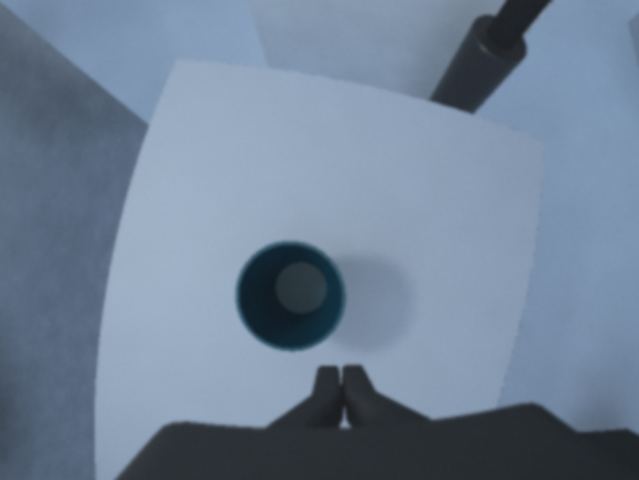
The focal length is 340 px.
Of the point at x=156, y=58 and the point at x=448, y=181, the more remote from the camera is the point at x=156, y=58.
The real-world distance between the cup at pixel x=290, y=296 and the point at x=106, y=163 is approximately 22.7 in.
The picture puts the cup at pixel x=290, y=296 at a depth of 14.6 in.
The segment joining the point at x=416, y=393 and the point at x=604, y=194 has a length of 58.6 in.
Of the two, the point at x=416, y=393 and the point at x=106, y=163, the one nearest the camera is the point at x=416, y=393.
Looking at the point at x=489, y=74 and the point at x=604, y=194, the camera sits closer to the point at x=489, y=74.
